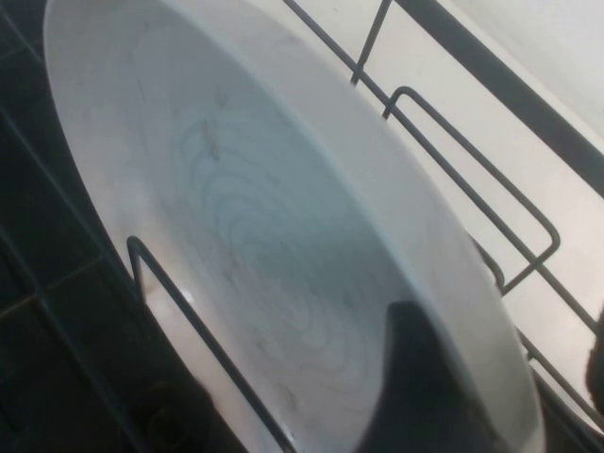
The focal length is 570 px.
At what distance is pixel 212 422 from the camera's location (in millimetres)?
247

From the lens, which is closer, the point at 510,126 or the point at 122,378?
the point at 122,378

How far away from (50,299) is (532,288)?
0.802 feet

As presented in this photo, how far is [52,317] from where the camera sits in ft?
0.85

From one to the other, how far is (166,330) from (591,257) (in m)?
0.23

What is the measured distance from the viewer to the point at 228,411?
9.78 inches

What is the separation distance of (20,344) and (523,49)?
0.33m

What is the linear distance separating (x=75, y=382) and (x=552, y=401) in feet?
0.71

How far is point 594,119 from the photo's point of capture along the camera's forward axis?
13.98 inches

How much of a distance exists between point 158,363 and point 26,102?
159 millimetres

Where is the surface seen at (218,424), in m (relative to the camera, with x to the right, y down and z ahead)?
(-0.033, 0.083, 0.247)

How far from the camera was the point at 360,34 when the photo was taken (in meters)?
0.36

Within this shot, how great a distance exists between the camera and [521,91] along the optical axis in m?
0.19

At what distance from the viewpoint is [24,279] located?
26.4cm

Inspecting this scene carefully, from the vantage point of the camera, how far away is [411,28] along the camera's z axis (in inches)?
14.40

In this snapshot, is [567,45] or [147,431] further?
[567,45]

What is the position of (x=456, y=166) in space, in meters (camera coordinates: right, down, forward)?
(0.097, -0.040, 0.345)

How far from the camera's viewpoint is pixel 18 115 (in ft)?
0.98

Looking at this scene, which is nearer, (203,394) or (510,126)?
(203,394)

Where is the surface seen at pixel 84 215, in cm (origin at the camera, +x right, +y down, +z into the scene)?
(-10.2, -0.8, 27.9)

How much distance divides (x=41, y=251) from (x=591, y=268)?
11.27 inches
